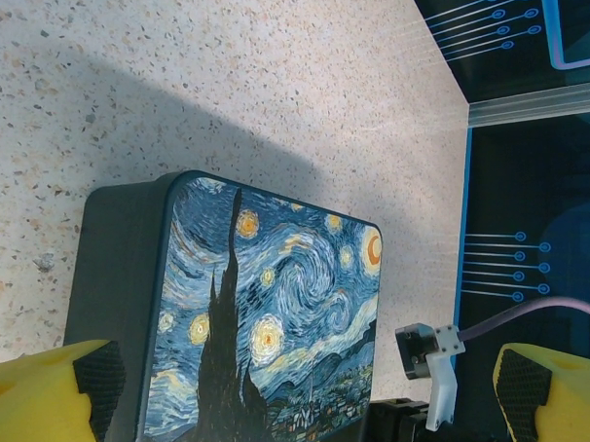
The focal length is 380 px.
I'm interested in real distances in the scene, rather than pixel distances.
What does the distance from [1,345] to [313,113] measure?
264 millimetres

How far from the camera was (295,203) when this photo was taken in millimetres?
190

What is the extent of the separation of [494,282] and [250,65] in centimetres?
63.7

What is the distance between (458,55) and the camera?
64.4 centimetres

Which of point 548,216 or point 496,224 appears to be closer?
point 548,216

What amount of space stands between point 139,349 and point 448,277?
602 millimetres

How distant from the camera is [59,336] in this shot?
0.571ft

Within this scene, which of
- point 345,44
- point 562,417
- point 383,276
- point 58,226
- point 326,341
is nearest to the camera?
point 562,417

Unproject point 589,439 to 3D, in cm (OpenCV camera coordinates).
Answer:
(5.0, 3.7, 6.3)

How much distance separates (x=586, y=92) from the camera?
2.171ft

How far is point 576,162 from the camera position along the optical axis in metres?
0.670

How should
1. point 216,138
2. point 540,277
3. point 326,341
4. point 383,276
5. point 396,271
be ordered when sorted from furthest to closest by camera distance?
point 540,277 > point 396,271 > point 383,276 > point 216,138 > point 326,341

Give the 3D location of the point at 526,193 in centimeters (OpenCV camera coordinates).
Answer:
(44.0, -5.3, 70.8)

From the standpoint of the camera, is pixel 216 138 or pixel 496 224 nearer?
pixel 216 138

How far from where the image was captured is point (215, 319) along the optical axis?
15.1cm

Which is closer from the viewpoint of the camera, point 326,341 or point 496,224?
point 326,341

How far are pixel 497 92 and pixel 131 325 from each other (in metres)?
0.799

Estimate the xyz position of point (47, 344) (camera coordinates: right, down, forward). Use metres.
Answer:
(-0.111, 0.055, 0.170)

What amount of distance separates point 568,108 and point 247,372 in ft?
2.561

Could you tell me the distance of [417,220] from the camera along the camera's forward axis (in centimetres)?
52.5

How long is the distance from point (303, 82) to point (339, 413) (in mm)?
251

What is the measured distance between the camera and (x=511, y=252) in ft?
2.294

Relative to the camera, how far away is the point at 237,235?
0.159 m
